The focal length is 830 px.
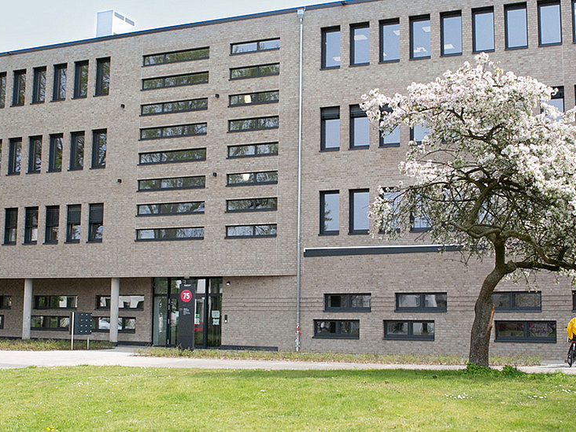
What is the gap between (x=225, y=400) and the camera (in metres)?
11.5

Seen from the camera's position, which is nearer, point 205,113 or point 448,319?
point 448,319

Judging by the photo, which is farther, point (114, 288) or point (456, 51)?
point (114, 288)

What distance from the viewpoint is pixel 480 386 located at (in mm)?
13055

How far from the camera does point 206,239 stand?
30.4 meters

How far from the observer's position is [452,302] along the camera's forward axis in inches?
1017

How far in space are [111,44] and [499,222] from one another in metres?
21.3

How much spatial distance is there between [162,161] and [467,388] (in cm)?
2113

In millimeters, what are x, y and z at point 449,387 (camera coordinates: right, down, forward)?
(2539, 2693, 12926)

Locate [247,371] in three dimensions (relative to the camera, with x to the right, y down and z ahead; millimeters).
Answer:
(-816, 3154, 16826)

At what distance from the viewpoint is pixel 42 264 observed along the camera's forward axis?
3379cm

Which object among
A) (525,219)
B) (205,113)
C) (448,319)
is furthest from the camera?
(205,113)

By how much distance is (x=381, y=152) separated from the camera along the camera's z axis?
2759 cm

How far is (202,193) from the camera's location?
30.8 metres

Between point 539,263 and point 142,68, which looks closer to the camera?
point 539,263

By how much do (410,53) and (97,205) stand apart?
45.1 ft

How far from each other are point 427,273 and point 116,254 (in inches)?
493

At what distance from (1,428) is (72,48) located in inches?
1056

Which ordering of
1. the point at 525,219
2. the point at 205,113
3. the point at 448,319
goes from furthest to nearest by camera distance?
the point at 205,113 → the point at 448,319 → the point at 525,219

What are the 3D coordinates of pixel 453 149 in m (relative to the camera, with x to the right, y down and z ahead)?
(3.41, -1.36, 16.94)

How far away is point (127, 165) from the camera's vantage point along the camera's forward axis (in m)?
32.4

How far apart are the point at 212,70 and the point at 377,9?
267 inches

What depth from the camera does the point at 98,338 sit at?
34.0 metres
